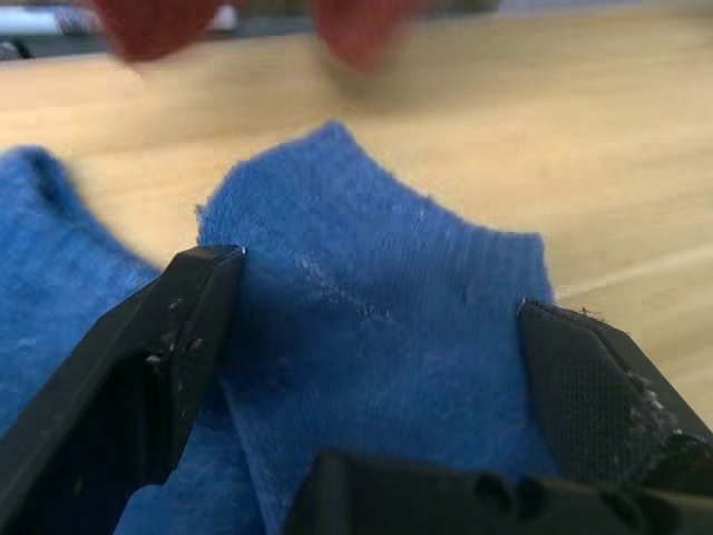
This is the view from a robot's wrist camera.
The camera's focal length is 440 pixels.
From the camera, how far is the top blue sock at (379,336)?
Close to 0.10 metres.
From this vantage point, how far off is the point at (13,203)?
I'd say 0.10 metres.
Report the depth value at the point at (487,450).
Around 0.09 metres.
